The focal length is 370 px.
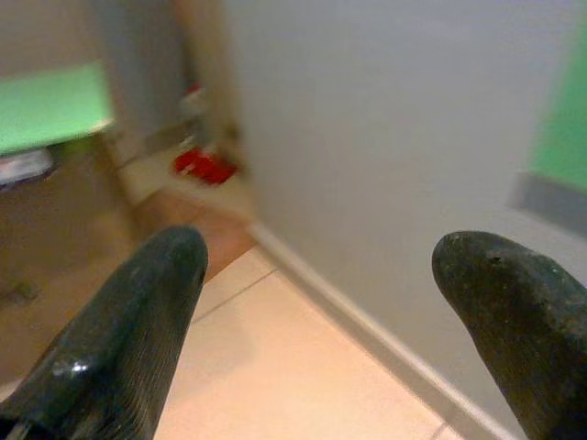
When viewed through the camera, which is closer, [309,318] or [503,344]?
[503,344]

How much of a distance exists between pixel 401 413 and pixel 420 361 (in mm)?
115

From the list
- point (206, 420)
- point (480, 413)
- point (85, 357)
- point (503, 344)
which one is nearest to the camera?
point (85, 357)

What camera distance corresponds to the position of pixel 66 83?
81.8cm

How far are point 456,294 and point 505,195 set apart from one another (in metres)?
0.39

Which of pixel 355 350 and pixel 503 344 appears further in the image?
pixel 355 350

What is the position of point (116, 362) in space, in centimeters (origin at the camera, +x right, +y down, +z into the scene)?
(-2.8, 2.3, 5.8)

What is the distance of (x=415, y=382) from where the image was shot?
73.6cm

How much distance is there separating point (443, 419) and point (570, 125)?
603 millimetres

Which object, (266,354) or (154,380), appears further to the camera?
(266,354)

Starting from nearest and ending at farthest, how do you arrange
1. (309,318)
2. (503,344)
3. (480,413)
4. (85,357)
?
(85,357)
(503,344)
(480,413)
(309,318)

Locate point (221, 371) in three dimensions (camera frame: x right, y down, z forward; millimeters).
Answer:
(-162, 351, 832)

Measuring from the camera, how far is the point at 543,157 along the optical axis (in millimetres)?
368

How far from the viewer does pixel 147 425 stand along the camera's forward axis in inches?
2.75

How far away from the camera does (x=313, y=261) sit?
3.005 ft

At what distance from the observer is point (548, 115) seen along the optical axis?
351 mm

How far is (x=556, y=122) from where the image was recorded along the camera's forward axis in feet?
1.14

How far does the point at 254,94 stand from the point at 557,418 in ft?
2.74

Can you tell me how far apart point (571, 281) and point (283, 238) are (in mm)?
937

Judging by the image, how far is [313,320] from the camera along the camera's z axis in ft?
2.99

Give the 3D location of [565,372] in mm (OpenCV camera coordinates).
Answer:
(44, 26, 60)

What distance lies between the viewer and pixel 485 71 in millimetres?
386

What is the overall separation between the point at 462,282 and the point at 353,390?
0.78 metres
